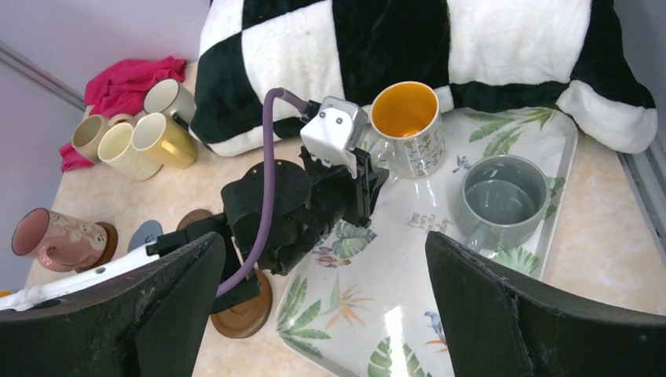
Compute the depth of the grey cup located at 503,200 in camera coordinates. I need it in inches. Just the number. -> 18
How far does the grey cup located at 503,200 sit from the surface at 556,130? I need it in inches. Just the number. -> 5
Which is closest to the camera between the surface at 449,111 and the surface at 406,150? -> surface at 406,150
